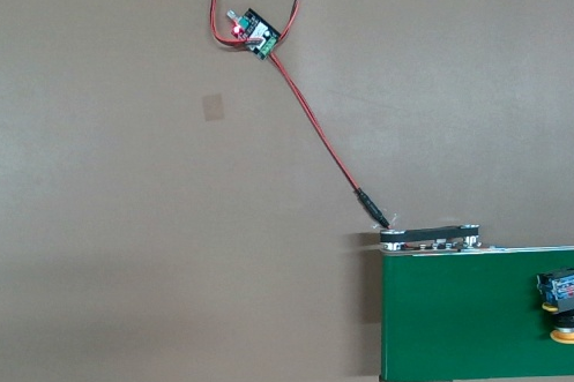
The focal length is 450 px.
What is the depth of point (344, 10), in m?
0.518
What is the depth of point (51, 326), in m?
0.582
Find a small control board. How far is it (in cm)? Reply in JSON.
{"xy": [251, 28], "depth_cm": 51.5}
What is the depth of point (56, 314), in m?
0.579
